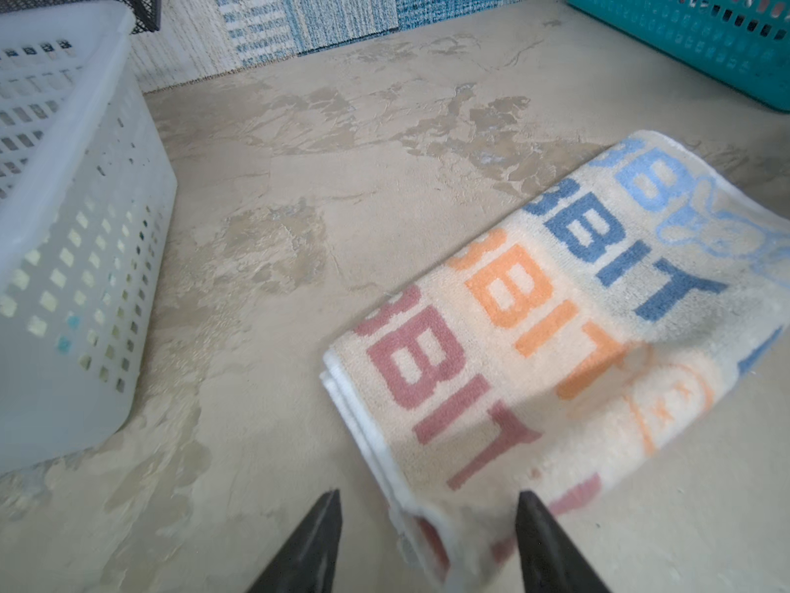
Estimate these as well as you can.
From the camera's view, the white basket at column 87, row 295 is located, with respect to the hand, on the left.
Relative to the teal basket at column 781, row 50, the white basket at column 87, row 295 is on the left in the image.
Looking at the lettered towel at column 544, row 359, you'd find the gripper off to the left in this shot.
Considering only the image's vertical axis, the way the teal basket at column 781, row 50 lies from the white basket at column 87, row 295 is up.
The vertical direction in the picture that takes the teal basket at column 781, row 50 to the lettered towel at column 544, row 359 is down.
